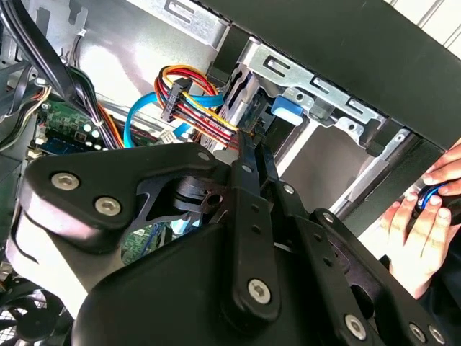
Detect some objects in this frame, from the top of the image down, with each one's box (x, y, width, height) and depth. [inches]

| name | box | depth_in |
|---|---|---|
| black cable bundle | [0, 0, 121, 148] | 7.1 |
| metal drive bracket | [127, 0, 103, 50] | 4.5 |
| metal drive bracket | [1, 0, 88, 63] | 8.1 |
| metal drive bracket | [239, 37, 147, 111] | 4.9 |
| black cable bundle | [7, 64, 26, 51] | 8.3 |
| multicolored wire bundle | [154, 65, 84, 82] | 6.1 |
| multicolored wire bundle | [68, 67, 57, 82] | 9.4 |
| multicolored wire bundle | [0, 86, 51, 66] | 11.0 |
| green circuit board | [44, 100, 112, 48] | 11.4 |
| metal drive bracket | [329, 129, 81, 85] | 6.3 |
| green circuit board | [122, 223, 45, 42] | 15.4 |
| black computer fan | [0, 280, 73, 66] | 12.6 |

